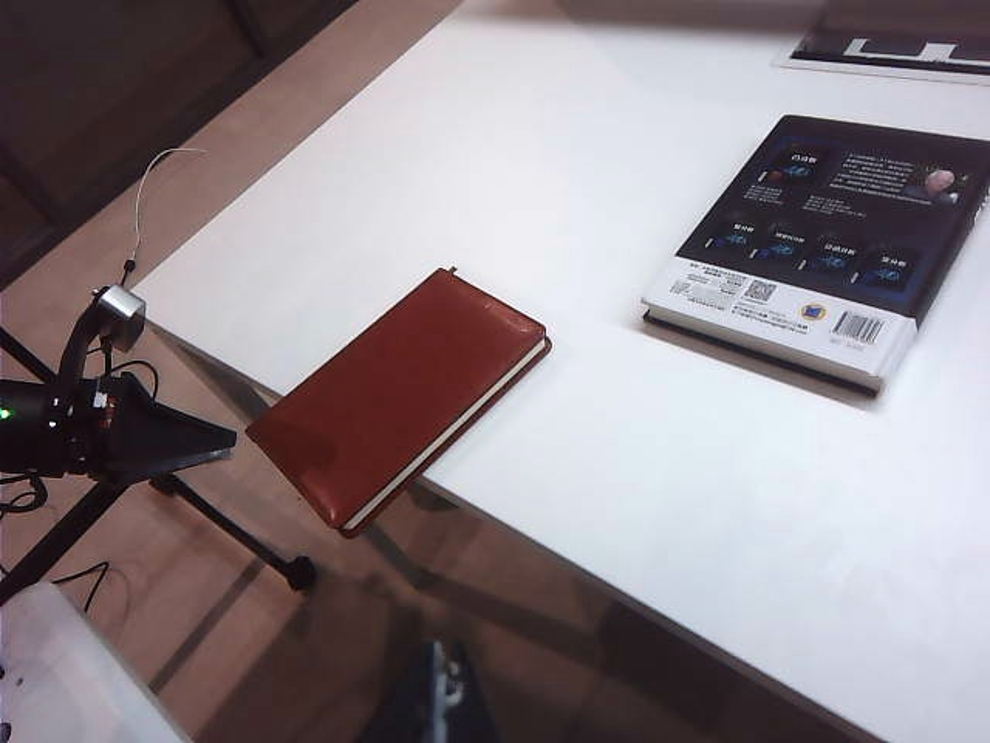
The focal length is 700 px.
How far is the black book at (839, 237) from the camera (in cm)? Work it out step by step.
Actual size ~ 17.6 cm
Edges: (720, 197), (947, 273)
Size in the image = sqrt((947 - 720)**2 + (273 - 197)**2) = 239 px
Depth = focal length * actual size / size in the image = 700 * 17.6 / 239 = 51.5 cm
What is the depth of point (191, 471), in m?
1.67
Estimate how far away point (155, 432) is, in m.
0.47
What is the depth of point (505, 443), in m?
0.52
